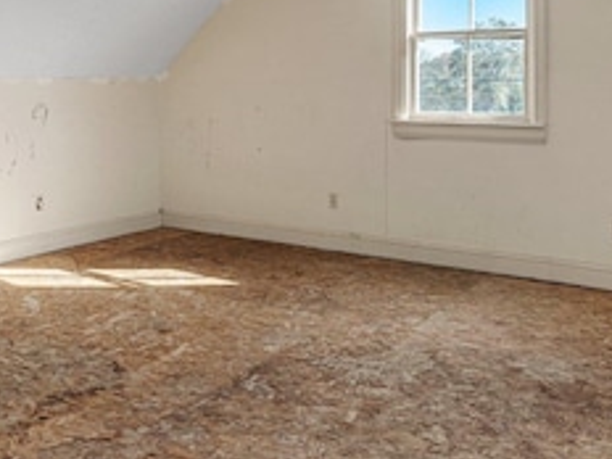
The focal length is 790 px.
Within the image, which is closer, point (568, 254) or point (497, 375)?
point (497, 375)

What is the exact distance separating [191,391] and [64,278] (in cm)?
201

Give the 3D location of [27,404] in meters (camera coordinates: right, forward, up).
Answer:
(-1.08, 3.16, -0.66)

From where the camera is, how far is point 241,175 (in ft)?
20.4

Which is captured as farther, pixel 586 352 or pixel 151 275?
pixel 151 275

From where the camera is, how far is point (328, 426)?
3.05 metres

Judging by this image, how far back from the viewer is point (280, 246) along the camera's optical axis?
237 inches

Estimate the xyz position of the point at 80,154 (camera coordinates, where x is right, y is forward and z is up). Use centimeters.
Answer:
(-169, 582, 57)

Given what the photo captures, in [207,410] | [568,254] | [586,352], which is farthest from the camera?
[568,254]

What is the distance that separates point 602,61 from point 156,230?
3.65m

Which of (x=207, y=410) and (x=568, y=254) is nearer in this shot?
(x=207, y=410)

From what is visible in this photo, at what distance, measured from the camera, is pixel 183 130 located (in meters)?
6.46

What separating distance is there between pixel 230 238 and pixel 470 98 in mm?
2198

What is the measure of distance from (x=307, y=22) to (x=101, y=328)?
9.10ft

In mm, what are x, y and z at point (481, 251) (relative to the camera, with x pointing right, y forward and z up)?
(1117, 5252, -116)

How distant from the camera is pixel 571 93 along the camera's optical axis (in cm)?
474

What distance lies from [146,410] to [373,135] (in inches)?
116

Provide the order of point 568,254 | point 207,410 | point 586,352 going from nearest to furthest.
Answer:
1. point 207,410
2. point 586,352
3. point 568,254

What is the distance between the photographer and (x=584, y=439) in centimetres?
298

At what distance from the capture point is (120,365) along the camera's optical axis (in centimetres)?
358

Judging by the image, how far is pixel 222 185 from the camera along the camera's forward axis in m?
6.33

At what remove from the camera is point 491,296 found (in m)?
4.73

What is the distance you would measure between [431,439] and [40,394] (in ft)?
5.01
